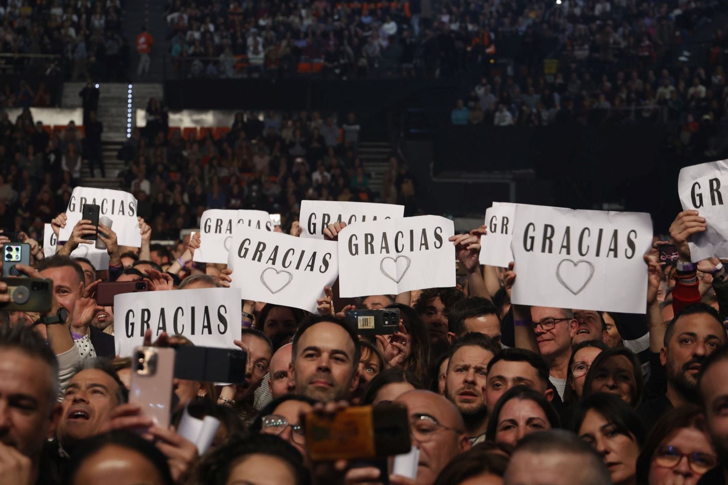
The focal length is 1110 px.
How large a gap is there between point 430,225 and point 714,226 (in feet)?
6.06

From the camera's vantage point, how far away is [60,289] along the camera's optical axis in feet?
19.6

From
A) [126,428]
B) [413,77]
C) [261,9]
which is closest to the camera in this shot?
[126,428]

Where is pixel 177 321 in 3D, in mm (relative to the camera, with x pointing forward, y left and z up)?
(5291, 893, -377)

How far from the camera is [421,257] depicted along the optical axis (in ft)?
23.6

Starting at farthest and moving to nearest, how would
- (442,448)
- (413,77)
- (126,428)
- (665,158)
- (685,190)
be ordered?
(413,77) > (665,158) > (685,190) > (442,448) > (126,428)

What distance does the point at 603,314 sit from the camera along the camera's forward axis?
652 centimetres

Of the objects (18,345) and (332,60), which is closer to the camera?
(18,345)

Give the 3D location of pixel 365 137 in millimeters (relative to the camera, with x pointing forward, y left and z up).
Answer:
(23047, -35, 2198)

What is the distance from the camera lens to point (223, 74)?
77.5 ft

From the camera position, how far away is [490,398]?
4.79 m

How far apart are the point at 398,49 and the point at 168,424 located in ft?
75.6

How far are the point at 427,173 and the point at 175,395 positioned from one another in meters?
17.9

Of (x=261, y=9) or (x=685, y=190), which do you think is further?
(x=261, y=9)

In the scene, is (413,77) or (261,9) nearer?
(413,77)

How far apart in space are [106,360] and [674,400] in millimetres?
2423

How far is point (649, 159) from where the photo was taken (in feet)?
63.7

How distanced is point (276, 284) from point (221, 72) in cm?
1746

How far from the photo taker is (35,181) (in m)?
19.7

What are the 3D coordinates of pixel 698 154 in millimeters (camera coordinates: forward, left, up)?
(19251, -5766, 1517)

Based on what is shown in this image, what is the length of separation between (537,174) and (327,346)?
15.9 metres

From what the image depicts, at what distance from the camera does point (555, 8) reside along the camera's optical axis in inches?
1087

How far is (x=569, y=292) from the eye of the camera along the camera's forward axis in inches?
225
